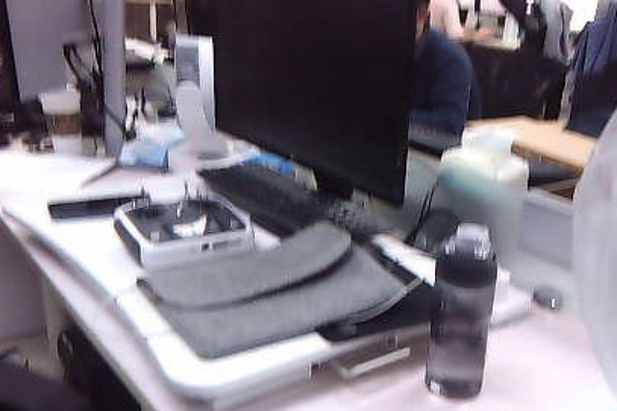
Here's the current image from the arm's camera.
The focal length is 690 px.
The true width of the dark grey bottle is 2.6 inches.
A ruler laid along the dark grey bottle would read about 8.1 inches.
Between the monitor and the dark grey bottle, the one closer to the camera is the dark grey bottle.
